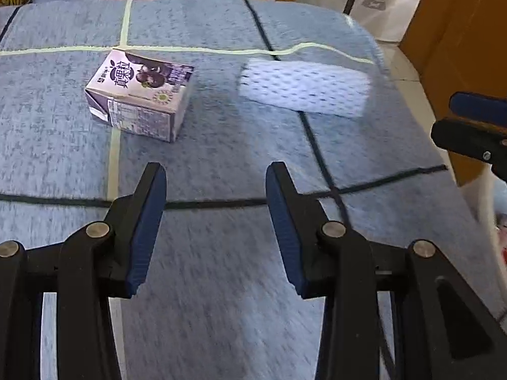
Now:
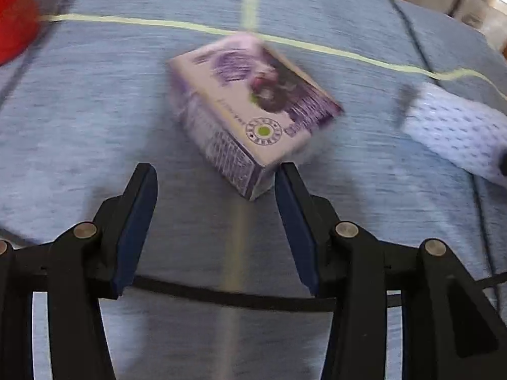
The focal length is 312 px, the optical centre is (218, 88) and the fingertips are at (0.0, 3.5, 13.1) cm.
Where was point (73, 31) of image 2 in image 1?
[5, 62]
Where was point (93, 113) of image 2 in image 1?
[25, 112]
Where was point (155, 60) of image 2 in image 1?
[62, 74]
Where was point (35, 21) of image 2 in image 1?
out of view
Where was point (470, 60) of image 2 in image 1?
[312, 36]
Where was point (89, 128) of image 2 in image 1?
[23, 121]
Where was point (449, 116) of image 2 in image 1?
[271, 75]
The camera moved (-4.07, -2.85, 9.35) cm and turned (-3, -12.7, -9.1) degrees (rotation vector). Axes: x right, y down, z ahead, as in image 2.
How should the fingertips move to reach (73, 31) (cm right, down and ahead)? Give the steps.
In image 1: (5, 62)
Lens distortion: too large to triangulate
Depth by eye ~ 21.4 cm
Right of the camera ~ -11.0 cm
Down from the camera ~ -4.3 cm
Offset = (right, down, depth) - fingertips = (-11.0, -4.3, 21.4) - (0.0, 3.5, 13.1) = (-11.0, -7.8, 8.3) cm
Would closing now pinch that exact spot? no
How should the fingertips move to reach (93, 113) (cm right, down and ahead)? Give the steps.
In image 1: (25, 112)
Lens distortion: noticeable, but triangulation still works here
Without the rotation = (25, 112) rotated by (3, 12.7, 9.1) degrees = (110, 71)
Shift in y = 71 - 113 = -42 px
Pixels from centre = 71 - 88 = -17 px
Depth = (focal length * move down - pixels from centre * move ahead) / shift = (312 * (-2.85) - (-17) * 9.35) / (-42) = (-889.2 - (-158.95)) / (-42) = -730.25 / (-42) = 17.4 cm
Right of the camera ~ -7.4 cm
Down from the camera ~ 1.5 cm
Offset = (right, down, depth) - fingertips = (-7.4, 1.5, 17.4) - (0.0, 3.5, 13.1) = (-7.4, -2.0, 4.3) cm
Would closing now pinch that exact spot? no
